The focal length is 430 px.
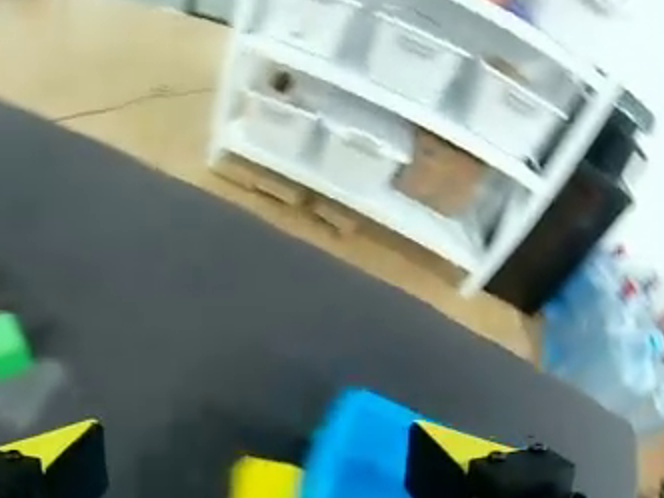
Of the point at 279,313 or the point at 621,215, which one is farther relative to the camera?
the point at 621,215

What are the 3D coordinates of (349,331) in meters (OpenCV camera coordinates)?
(0.015, 0.067, 0.344)

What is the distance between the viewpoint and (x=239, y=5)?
3.887ft

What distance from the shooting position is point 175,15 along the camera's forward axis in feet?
9.157

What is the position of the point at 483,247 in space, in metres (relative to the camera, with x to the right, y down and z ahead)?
(0.609, -0.015, 1.630)

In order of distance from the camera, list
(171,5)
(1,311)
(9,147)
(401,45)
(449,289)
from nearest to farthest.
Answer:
(1,311) < (9,147) < (401,45) < (449,289) < (171,5)

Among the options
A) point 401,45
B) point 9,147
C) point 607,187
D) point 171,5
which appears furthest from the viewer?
point 171,5

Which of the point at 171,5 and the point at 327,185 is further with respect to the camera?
the point at 171,5

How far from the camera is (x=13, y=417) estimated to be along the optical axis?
0.636ft

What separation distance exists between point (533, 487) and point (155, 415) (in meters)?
0.237

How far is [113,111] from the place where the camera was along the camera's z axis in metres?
1.687

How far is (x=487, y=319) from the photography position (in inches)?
62.29

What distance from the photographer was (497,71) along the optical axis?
1120 mm

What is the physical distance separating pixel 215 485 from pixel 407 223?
1378mm

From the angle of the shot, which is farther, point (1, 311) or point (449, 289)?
point (449, 289)

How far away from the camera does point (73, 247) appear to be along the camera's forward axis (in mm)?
300

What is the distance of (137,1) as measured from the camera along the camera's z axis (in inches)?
113.43

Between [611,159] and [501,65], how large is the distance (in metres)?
0.584

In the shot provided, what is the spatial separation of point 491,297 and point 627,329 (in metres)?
0.609

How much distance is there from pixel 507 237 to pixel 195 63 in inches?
77.09

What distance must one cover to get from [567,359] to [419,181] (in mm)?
896

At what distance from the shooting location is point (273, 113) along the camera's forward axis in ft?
4.688

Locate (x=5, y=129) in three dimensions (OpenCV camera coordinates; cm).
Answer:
(-36.6, -14.9, 36.4)
